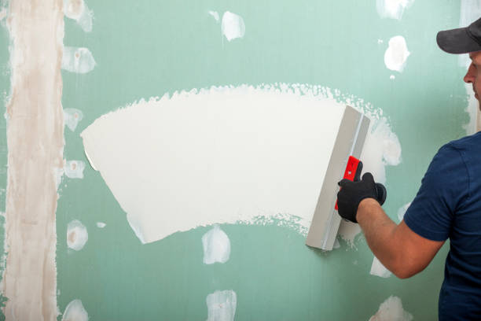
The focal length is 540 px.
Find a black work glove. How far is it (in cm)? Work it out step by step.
Pixel: (357, 195)
Edge pixels: (338, 210), (374, 182)
Apparent size = √((374 − 338)² + (210 − 182)²) = 46 px
Physical size ≈ 13.1 cm
Depth = focal length × physical size / apparent size = 540 × 13.1 / 46 = 153.8 cm
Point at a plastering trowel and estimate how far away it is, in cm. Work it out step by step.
Pixel: (335, 174)
Edge pixels: (318, 248), (359, 112)
Apparent size = √((359 − 318)² + (248 − 112)²) = 142 px
Physical size ≈ 42.7 cm
Depth = focal length × physical size / apparent size = 540 × 42.7 / 142 = 162.4 cm
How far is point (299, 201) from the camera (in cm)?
171.6
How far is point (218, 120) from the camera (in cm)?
173.0
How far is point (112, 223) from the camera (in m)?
1.750
